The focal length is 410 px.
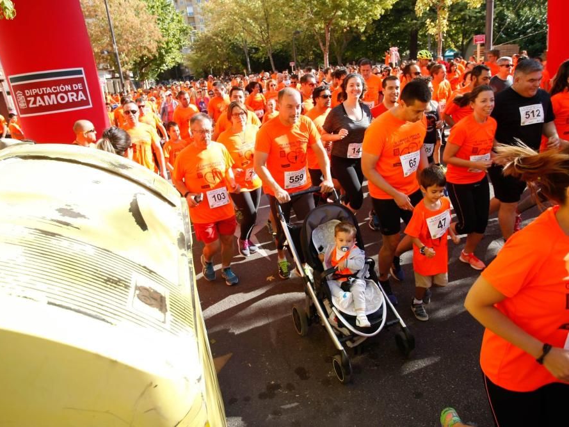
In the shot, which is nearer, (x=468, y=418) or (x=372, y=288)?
(x=468, y=418)

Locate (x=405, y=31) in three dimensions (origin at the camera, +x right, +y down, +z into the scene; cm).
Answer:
(1210, -1824, 4071)

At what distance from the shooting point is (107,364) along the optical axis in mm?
1091

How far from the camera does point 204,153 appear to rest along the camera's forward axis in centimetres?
416

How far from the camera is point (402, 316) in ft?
11.9

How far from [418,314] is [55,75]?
16.9 feet

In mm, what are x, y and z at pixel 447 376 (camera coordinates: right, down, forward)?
(1160, 1166, 2905)

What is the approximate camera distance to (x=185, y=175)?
166 inches

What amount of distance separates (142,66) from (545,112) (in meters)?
42.6

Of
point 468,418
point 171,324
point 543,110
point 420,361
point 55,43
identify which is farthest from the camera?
point 55,43

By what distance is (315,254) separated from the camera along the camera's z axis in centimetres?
338

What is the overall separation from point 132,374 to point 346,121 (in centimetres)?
408

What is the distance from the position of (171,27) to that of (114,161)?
44.9m

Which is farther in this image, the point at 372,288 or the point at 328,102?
the point at 328,102

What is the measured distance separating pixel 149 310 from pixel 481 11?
140 feet

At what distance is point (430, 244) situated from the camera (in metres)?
3.52

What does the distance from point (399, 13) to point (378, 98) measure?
120 ft

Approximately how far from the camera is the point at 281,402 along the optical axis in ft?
9.34

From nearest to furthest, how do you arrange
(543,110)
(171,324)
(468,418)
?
(171,324) < (468,418) < (543,110)

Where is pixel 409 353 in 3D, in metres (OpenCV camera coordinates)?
(0.95, 1.06, 3.09)

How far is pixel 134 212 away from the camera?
2.24 metres

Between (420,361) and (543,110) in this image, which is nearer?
(420,361)

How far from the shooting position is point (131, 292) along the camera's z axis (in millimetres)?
1480
